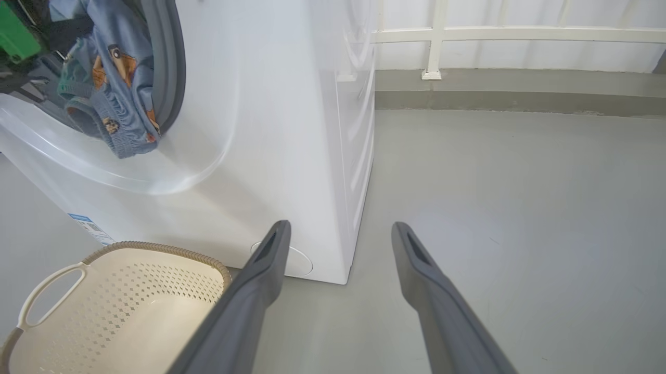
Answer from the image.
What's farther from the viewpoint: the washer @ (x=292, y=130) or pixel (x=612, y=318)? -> pixel (x=612, y=318)
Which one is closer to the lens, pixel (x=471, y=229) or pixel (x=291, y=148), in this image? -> pixel (x=291, y=148)
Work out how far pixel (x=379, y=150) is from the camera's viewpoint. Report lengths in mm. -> 728 millimetres
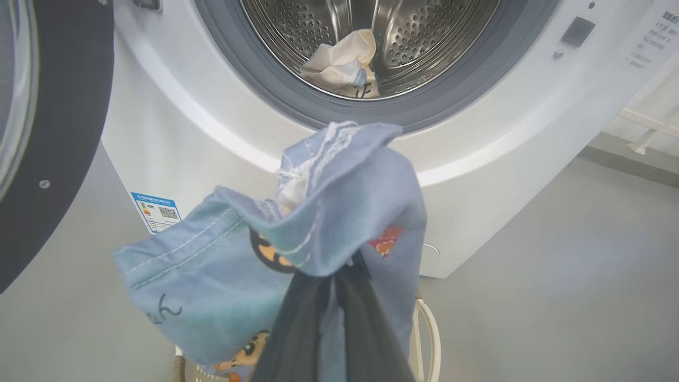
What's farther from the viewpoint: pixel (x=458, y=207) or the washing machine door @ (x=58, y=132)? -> pixel (x=458, y=207)
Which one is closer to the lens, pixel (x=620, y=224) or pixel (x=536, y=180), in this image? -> pixel (x=536, y=180)
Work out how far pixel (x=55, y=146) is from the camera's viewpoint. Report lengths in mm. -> 180 millimetres
